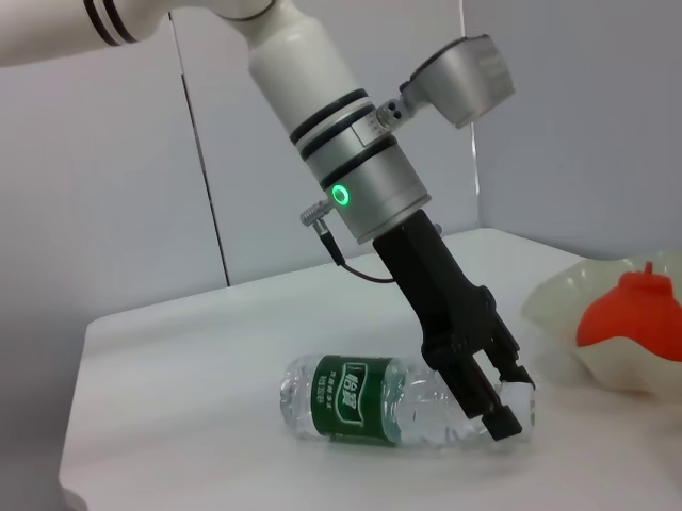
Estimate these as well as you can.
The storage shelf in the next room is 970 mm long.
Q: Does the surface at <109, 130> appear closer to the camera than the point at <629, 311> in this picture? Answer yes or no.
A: no
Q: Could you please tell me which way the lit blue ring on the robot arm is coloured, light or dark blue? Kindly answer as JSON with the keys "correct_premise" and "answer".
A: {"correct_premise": false, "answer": "The lit ring on the robot arm is green, not blue."}
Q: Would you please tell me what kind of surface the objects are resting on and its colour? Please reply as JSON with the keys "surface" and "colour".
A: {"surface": "table", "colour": "white"}
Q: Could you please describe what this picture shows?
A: A white and silver robot arm with a black gripper reaches down to a clear plastic bottle lying on a white table, with a pale bowl holding a red-orange object at the right.
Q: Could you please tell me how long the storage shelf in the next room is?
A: 970 mm
